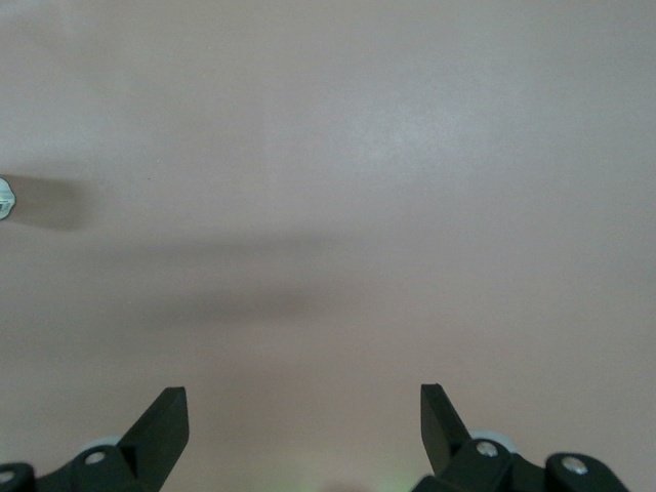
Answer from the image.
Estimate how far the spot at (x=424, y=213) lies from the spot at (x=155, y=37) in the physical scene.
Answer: 18.9 inches or so.
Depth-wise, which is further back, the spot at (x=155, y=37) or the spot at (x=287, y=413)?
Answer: The spot at (x=287, y=413) is the more distant one.
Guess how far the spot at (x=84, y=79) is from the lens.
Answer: Its depth is about 23.4 inches.
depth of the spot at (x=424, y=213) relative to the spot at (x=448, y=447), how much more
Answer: About 19.5 inches further away.
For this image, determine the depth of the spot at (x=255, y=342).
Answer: Approximately 26.1 inches.
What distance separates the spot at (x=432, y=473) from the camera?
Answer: About 27.0 inches.
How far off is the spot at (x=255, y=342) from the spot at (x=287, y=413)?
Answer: roughly 5.5 inches
